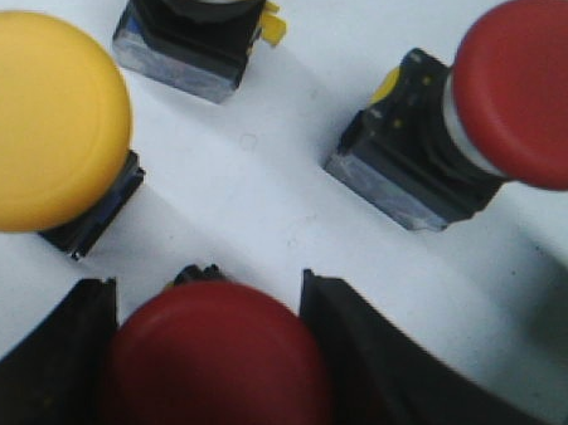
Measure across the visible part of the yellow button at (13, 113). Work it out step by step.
Physical span ≈ 3.7 cm
Endpoints: (13, 11), (13, 230)
Span in the image = 230 - 11 = 219 px
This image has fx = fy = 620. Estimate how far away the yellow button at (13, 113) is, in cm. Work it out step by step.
Distance = focal length · physical span / span in the image = 620 · 3.7 / 219 = 10.5 cm
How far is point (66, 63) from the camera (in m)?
0.103
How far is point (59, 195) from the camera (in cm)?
10.0
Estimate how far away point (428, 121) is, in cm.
13.7
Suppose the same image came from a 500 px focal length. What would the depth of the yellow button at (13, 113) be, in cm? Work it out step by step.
Distance = focal length · physical span / span in the image = 500 · 3.7 / 219 = 8.4 cm
